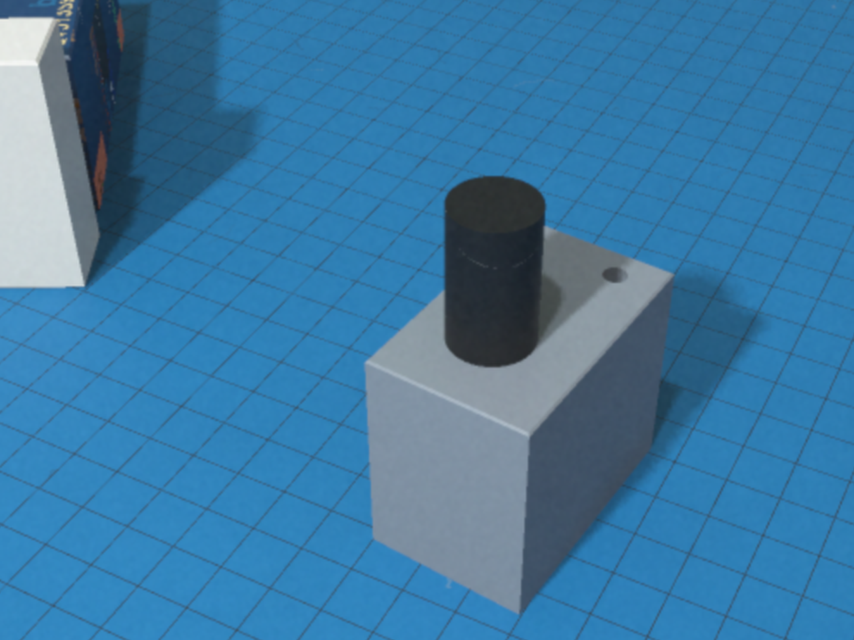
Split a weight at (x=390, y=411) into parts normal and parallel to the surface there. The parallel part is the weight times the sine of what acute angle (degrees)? 90
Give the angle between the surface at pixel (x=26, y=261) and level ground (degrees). 90
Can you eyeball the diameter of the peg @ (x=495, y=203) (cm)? 1.9
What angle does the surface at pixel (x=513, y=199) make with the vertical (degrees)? 90
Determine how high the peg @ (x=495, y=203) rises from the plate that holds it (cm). 3.2
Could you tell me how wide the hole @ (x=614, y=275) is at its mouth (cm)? 0.5
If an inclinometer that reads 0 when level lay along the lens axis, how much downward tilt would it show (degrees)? 39
